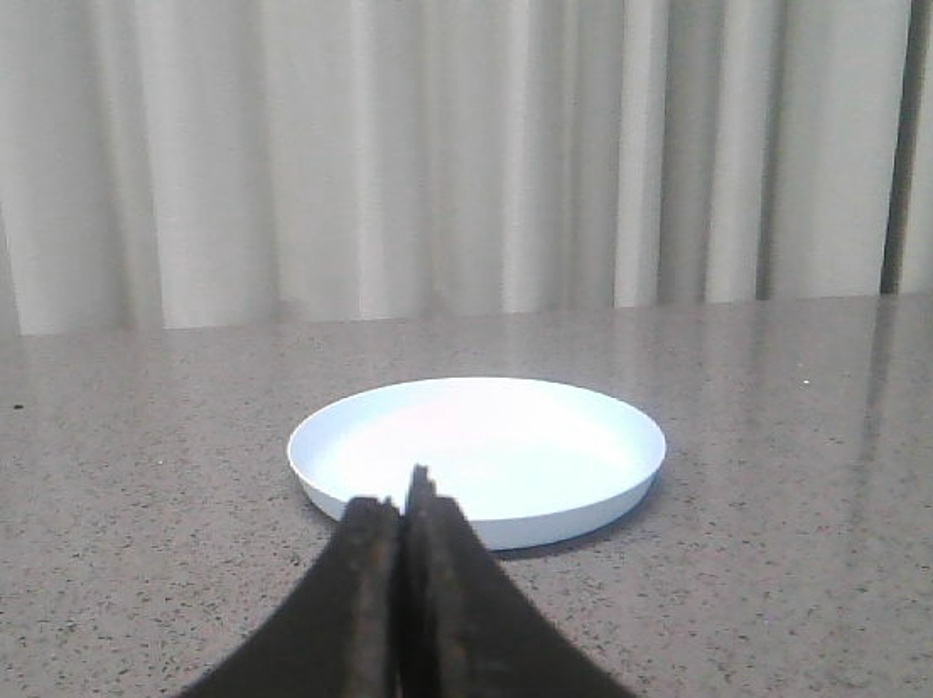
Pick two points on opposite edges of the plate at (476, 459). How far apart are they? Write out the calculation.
Real span ≈ 17.5 cm
Opposite edges: (289, 464), (662, 464)
Span in the image = 662 - 289 = 373 px
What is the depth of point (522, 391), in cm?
48.9
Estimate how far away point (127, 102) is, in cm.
72.0
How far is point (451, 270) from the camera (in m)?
0.781
